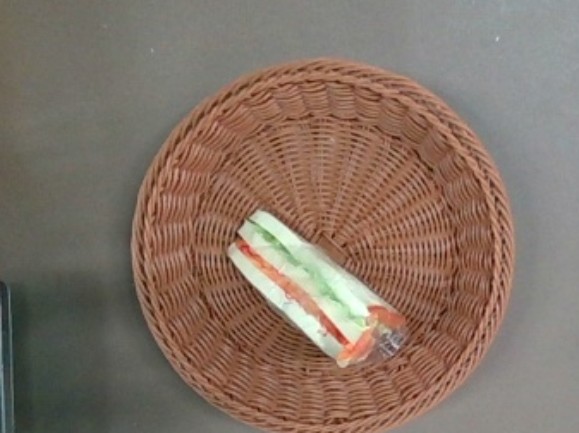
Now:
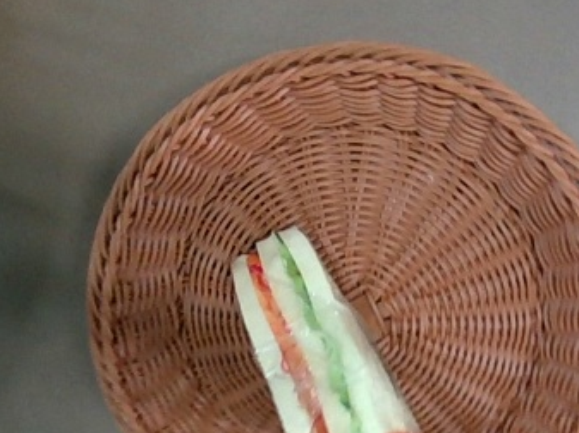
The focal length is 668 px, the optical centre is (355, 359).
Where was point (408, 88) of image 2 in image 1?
[291, 89]
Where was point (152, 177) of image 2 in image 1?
[154, 215]
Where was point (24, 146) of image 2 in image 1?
[58, 235]
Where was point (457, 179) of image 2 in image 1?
[350, 133]
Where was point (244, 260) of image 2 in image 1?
[234, 245]
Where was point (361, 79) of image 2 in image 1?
[260, 96]
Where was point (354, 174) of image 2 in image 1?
[282, 159]
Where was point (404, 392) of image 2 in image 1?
[377, 290]
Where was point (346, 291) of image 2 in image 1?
[309, 238]
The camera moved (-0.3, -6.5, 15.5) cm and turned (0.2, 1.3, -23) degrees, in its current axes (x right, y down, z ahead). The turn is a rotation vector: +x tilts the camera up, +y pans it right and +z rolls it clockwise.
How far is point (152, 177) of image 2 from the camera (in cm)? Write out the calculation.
In image 1: (154, 215)
Lens distortion: small
Without the rotation = (154, 215) rotated by (-0.2, -1.3, 23) degrees = (210, 146)
Parallax in x = 210 - 152 = 58 px
Pixels from centre = 210 - 355 = -145 px
Depth = (focal length · move right - pixels from centre · move ahead) / parallax = (668 · (-0.3) - (-145) · 15.5) / 58 = (-200.4 - (-2247.5)) / 58 = 2047.1 / 58 = 35.3 cm
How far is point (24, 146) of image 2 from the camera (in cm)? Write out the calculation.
In image 1: (58, 235)
Lens distortion: small
Without the rotation = (58, 235) rotated by (-0.2, -1.3, 23) degrees = (113, 126)
Parallax in x = 113 - 24 = 89 px
Pixels from centre = 113 - 355 = -242 px
Depth = (focal length · move right - pixels from centre · move ahead) / parallax = (668 · (-0.3) - (-242) · 15.5) / 89 = (-200.4 - (-3751)) / 89 = 3550.6 / 89 = 39.9 cm
